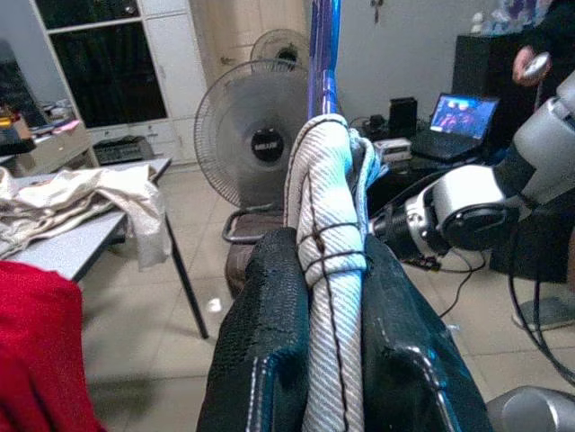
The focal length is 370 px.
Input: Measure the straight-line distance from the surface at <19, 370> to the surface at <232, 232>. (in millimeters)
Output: The distance is about 767 millimeters.
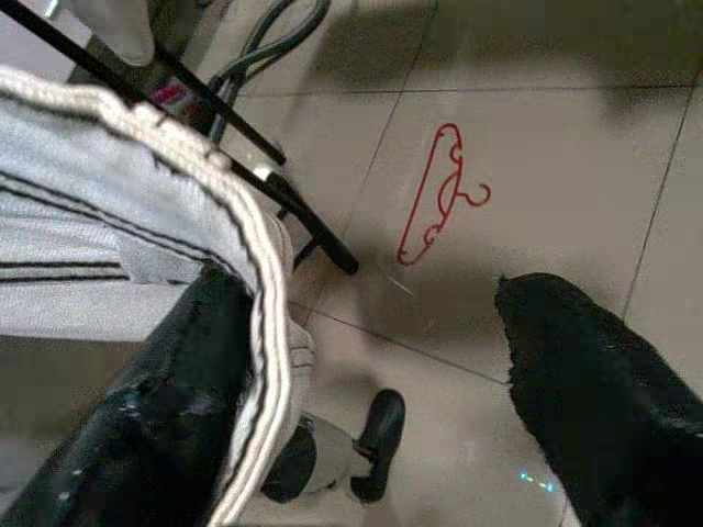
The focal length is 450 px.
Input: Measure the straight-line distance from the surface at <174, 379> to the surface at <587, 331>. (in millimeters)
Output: The distance is about 64 millimeters.
